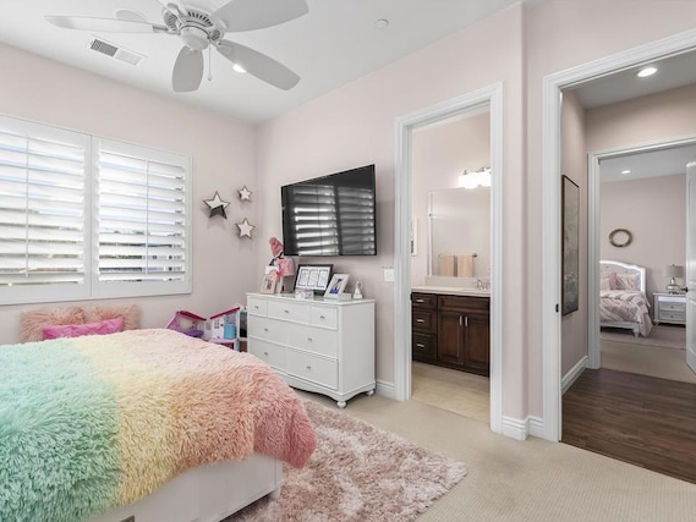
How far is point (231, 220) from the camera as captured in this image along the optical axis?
427 cm

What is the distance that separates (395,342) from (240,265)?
86.4 inches

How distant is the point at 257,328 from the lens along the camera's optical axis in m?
3.71

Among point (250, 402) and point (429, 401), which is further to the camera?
point (429, 401)

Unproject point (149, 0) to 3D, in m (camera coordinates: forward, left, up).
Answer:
(2.34, 1.27, 1.67)

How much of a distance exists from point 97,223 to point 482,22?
354cm

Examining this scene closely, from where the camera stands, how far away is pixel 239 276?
4.35 meters

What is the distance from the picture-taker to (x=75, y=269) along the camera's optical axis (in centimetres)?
315

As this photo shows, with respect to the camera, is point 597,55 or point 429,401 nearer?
point 597,55

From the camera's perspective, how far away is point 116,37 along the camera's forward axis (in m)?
2.74

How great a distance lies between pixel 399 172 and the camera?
3081 millimetres

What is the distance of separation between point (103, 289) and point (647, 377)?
5378 millimetres

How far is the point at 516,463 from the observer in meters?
2.13

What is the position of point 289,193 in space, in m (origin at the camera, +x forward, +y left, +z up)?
(3.79, 0.61, 0.70)

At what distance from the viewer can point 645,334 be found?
563cm

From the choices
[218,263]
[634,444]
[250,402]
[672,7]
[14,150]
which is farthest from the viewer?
[218,263]

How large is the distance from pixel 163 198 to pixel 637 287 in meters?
8.07

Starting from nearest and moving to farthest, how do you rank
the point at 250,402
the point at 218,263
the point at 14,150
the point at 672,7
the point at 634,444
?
the point at 250,402, the point at 672,7, the point at 634,444, the point at 14,150, the point at 218,263

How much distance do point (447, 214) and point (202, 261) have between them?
9.92ft

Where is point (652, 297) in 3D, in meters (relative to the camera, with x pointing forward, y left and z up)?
(6.82, -5.69, -0.69)

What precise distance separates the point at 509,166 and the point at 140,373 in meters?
2.48

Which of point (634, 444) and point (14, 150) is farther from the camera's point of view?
point (14, 150)

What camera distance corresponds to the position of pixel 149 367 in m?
1.71
